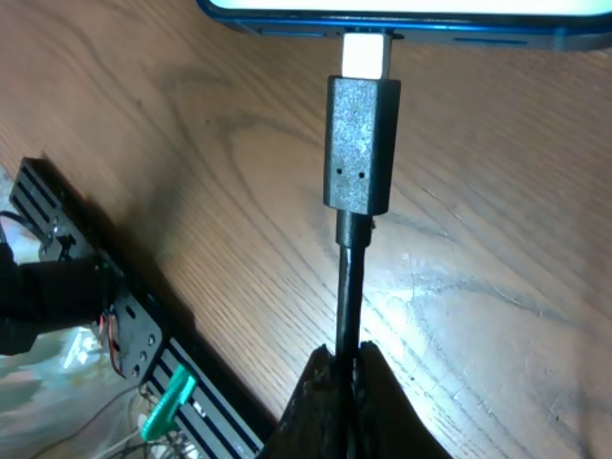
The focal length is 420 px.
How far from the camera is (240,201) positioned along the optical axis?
35.1cm

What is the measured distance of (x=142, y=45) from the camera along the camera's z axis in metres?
0.414

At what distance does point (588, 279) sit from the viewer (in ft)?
0.712

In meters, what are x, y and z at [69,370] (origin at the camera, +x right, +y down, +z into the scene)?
(-0.749, 0.448, 1.378)

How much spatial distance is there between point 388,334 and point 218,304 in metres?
0.156

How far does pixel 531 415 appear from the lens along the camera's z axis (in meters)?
0.233

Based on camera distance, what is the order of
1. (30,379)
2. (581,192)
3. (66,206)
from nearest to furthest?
(581,192) < (66,206) < (30,379)

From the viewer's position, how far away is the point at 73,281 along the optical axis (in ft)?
1.237

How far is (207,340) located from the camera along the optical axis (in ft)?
1.222

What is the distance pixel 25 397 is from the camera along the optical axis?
133.2cm

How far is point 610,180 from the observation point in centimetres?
21.2

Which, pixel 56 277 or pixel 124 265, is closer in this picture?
pixel 56 277

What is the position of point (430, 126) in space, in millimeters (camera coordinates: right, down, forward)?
(80, -66, 264)

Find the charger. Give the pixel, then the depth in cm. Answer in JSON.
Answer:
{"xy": [361, 144], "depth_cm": 7.8}

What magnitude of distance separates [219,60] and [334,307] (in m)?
0.229

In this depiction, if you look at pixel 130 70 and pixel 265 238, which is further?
pixel 130 70

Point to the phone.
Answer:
[443, 9]

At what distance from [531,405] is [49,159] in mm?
541

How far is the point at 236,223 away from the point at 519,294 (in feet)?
0.723
